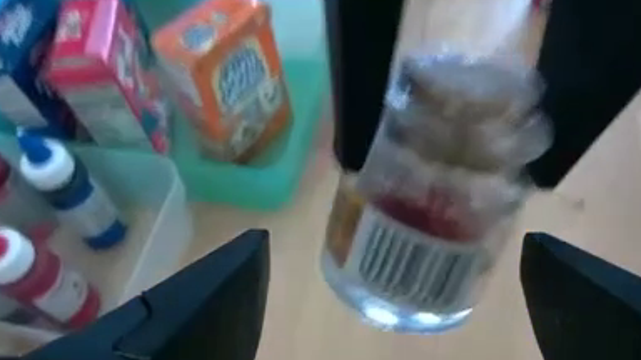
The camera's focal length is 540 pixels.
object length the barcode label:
2.8 cm
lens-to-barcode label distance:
11.3 cm
